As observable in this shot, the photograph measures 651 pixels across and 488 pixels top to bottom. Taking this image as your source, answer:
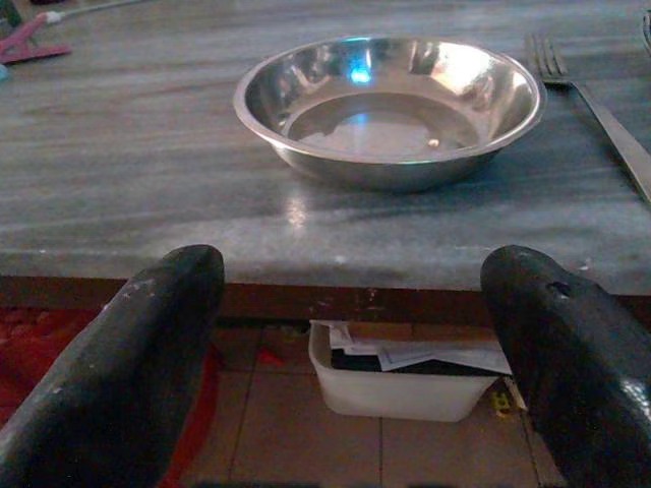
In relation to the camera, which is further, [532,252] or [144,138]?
[144,138]

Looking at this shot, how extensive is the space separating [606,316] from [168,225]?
163mm

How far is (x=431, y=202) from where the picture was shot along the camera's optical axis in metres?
0.180

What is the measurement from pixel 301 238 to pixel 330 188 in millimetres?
33

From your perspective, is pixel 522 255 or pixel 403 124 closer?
pixel 522 255

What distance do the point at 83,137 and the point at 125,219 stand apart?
0.093m

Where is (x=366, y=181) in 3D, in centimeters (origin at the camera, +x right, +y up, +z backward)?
(1.5, 2.6, -17.0)

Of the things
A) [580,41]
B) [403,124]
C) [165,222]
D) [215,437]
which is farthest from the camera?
[215,437]

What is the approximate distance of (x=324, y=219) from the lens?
17.7 cm

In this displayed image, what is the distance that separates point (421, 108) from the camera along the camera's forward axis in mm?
232

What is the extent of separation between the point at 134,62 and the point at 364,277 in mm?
284

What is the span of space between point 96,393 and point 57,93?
1.027ft

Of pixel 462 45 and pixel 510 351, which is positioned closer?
pixel 510 351

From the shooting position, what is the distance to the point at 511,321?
87 mm

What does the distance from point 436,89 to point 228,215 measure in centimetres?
14.0

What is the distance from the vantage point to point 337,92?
9.52 inches

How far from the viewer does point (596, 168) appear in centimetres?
19.3

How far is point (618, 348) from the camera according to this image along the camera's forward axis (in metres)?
0.060

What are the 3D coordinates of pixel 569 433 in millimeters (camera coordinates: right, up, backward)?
(39, -31, -68)

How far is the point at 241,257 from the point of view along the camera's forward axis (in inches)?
6.53

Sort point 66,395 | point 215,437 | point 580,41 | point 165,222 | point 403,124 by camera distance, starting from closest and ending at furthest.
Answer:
point 66,395 < point 165,222 < point 403,124 < point 580,41 < point 215,437

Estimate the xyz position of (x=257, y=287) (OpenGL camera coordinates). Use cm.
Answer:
(-2.9, -1.7, -16.7)

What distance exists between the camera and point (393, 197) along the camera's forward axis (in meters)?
0.183
